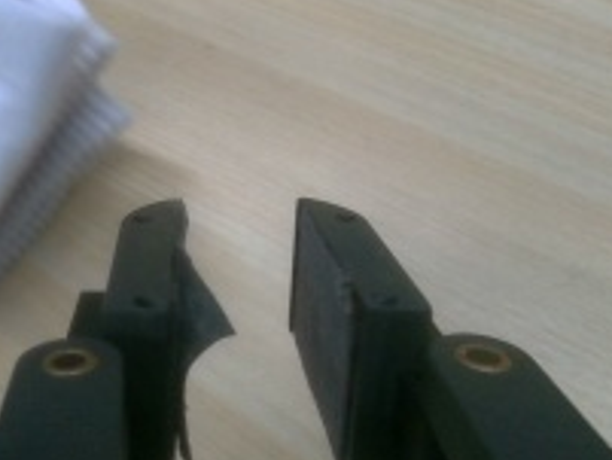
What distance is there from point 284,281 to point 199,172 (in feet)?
0.128

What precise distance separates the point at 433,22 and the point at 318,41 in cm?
3.0

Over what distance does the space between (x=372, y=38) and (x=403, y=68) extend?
1.3 centimetres

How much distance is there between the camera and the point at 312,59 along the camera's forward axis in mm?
185

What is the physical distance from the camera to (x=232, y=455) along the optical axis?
5.88 inches

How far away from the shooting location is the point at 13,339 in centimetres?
16.6

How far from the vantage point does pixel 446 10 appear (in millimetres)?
184

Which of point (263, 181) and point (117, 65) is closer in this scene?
point (263, 181)

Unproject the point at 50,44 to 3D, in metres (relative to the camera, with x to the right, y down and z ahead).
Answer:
(-0.052, -0.038, 0.127)

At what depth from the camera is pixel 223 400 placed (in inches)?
6.07

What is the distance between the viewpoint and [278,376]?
155 millimetres

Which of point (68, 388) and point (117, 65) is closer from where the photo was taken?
point (68, 388)

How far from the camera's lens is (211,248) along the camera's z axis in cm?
16.8

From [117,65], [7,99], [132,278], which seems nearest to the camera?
[132,278]

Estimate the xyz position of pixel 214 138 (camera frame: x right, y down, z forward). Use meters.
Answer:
(-0.025, -0.025, 0.180)

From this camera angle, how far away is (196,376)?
15.7cm

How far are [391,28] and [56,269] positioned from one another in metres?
0.112

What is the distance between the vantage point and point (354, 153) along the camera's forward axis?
0.173m

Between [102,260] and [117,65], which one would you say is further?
[117,65]

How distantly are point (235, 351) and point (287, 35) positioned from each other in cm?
9.0

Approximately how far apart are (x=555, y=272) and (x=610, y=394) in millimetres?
26

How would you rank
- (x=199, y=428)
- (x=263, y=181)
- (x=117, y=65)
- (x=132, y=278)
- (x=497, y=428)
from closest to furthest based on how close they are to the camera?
(x=497, y=428) → (x=132, y=278) → (x=199, y=428) → (x=263, y=181) → (x=117, y=65)

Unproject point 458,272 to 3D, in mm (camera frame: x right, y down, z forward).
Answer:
(33, 9, 159)
